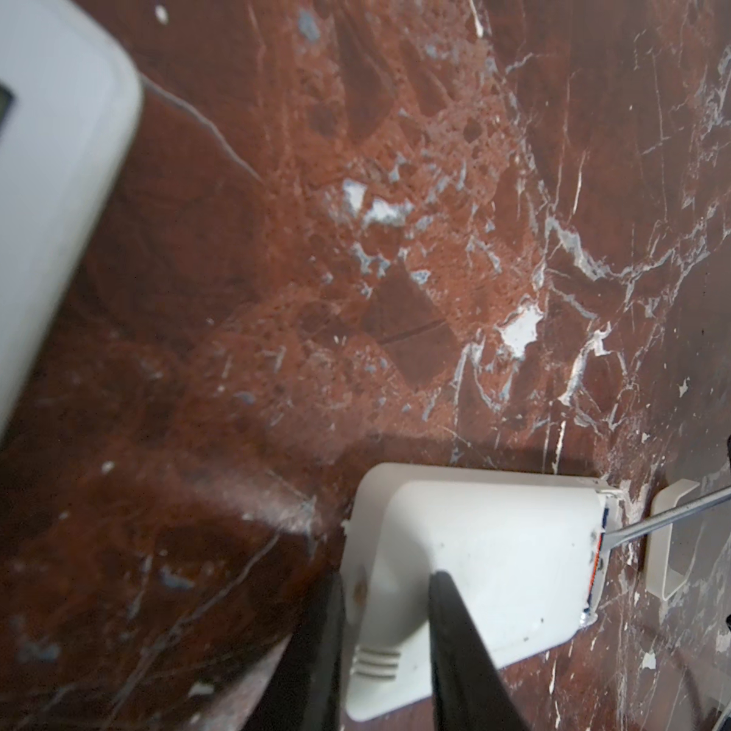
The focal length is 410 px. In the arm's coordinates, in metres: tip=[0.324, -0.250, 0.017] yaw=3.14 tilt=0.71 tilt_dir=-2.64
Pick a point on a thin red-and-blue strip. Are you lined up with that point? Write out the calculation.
Thin red-and-blue strip: pixel (596, 564)
Going straight down, the gripper lands at: (383, 601)
Offset right in the image ≈ 0.091 m
Offset up in the image ≈ -0.024 m, after correcting for the viewing angle (in raw pixels, the point is above the landing spot)
Image right, in the arm's axes = (cos(yaw), sin(yaw)) = (cos(3.14), sin(3.14)) = (-1.000, 0.002)
Image up, in the arm's axes = (-sin(yaw), cos(yaw)) = (-0.002, -1.000)
Move = offset right × image right + offset up × image up = 0.091 × (-1.000, 0.002) + (-0.024) × (-0.002, -1.000) = (-0.091, 0.024) m
Goal = tip + move = (0.324, -0.250) + (-0.091, 0.024) = (0.233, -0.226) m
Distance to move = √((-0.091)² + 0.024²) = 0.094 m
Lined up (within 0.02 m)? 0.094 ≥ 0.02, so no
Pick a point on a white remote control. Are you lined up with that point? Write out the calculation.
White remote control: pixel (475, 556)
Going straight down, the gripper lands at: (383, 601)
Offset right in the image ≈ 0.026 m
Offset up in the image ≈ 0.003 m
Image right, in the arm's axes = (cos(yaw), sin(yaw)) = (cos(3.14), sin(3.14)) = (-1.000, 0.002)
Image up, in the arm's axes = (-sin(yaw), cos(yaw)) = (-0.002, -1.000)
Move = offset right × image right + offset up × image up = 0.026 × (-1.000, 0.002) + 0.003 × (-0.002, -1.000) = (-0.026, -0.003) m
Goal = tip + move = (0.324, -0.250) + (-0.026, -0.003) = (0.298, -0.253) m
Distance to move = √((-0.026)² + (-0.003)²) = 0.026 m
Lined up (within 0.02 m)? 0.026 ≥ 0.02, so no
